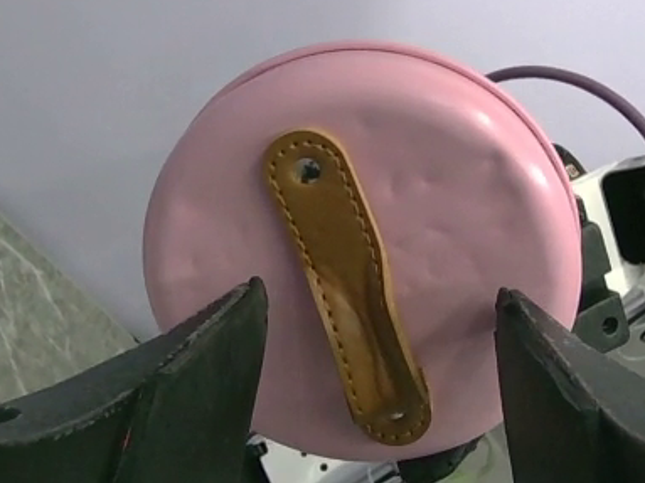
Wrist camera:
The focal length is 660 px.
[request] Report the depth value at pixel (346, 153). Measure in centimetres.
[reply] 14.7 centimeters
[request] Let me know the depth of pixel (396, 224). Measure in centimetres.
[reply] 15.2 centimeters
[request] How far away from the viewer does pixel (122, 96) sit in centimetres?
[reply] 80.4 centimeters
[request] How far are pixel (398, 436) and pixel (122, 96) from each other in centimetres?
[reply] 72.3 centimeters
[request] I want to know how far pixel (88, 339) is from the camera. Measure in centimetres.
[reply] 78.8 centimeters
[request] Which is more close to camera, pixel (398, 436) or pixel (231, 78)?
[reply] pixel (398, 436)
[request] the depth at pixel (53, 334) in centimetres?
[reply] 74.7 centimeters
